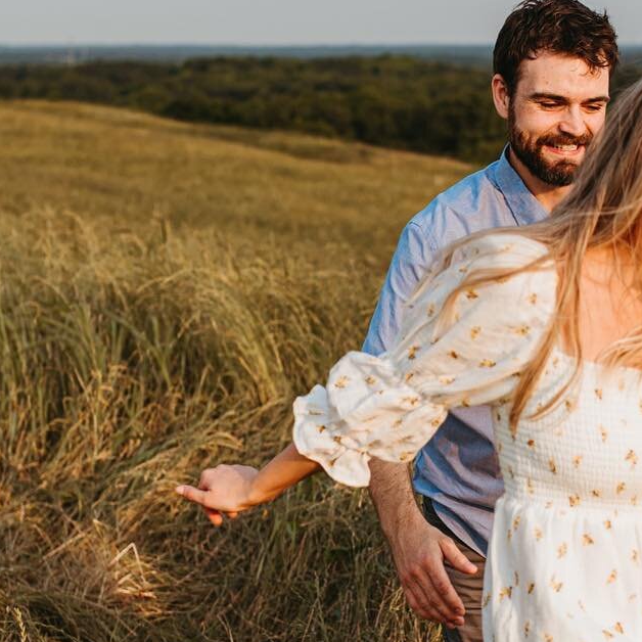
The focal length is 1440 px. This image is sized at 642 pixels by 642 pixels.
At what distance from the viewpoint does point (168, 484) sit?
14.0ft

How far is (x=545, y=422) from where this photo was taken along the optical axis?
72.8 inches

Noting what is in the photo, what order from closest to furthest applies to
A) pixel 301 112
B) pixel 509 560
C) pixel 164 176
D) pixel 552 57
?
1. pixel 509 560
2. pixel 552 57
3. pixel 164 176
4. pixel 301 112

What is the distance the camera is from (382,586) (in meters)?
3.55

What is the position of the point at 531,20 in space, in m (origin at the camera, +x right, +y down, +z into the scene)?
(0.41, -0.59, 2.83)

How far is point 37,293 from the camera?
551cm

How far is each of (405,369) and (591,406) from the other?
27 centimetres

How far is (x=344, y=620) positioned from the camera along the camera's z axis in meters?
3.43

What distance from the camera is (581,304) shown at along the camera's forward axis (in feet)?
6.15

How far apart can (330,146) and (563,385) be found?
93.7ft

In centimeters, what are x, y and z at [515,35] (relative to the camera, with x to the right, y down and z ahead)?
(39, -57, 286)

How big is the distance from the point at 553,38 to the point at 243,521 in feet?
6.05

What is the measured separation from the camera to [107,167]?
21885 mm

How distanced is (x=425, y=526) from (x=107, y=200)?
46.7 ft

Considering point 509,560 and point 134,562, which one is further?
point 134,562

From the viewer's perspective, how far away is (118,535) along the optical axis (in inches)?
158

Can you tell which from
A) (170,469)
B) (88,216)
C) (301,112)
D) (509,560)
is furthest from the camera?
(301,112)

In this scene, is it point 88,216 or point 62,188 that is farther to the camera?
point 62,188

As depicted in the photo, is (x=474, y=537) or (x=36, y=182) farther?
(x=36, y=182)

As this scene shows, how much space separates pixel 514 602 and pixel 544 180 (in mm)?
1193

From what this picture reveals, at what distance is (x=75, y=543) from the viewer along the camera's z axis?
3937 mm

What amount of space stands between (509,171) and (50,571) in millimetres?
1688

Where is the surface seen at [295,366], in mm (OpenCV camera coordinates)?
(-90, 169, 5380)
